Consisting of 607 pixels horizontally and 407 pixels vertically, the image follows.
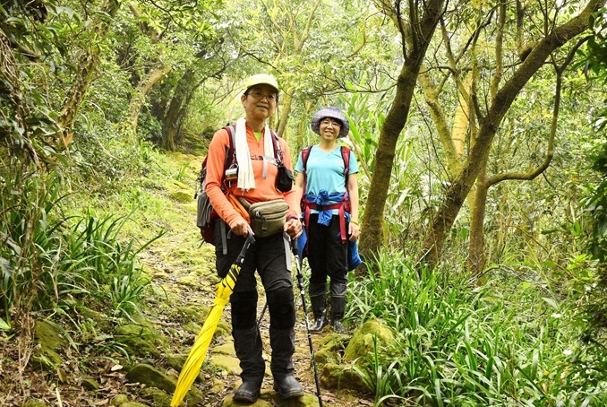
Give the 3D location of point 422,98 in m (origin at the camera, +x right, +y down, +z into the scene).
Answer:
(1.82, -1.61, 9.42)

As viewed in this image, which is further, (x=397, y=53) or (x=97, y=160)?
(x=397, y=53)

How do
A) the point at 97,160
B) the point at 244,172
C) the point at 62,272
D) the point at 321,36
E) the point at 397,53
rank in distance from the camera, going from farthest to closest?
the point at 321,36 > the point at 397,53 > the point at 97,160 > the point at 62,272 > the point at 244,172

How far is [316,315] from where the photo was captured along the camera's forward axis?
545 centimetres

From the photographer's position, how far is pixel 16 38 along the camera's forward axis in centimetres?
276

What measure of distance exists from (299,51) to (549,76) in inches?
437

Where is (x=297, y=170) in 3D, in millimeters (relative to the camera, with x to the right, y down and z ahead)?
(-45, -274, 5224)

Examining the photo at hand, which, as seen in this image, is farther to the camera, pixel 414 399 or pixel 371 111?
pixel 371 111

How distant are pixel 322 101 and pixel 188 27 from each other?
5.99 m

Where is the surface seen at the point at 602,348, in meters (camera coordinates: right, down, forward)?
(1.45, 0.70, 2.97)

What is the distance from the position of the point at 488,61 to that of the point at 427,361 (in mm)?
5270

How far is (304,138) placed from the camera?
50.0 ft

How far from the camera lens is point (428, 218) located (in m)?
6.74

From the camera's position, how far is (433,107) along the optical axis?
7.06 metres

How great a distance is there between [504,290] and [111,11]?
5.00 meters

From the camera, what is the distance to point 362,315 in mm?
5269

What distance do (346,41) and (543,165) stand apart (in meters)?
9.91

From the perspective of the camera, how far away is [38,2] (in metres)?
2.94

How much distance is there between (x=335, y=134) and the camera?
519 centimetres

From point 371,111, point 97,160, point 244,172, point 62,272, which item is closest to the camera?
point 244,172

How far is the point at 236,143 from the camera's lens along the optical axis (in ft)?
12.2

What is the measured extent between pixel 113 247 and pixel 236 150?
2.01m

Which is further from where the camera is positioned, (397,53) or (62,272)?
(397,53)
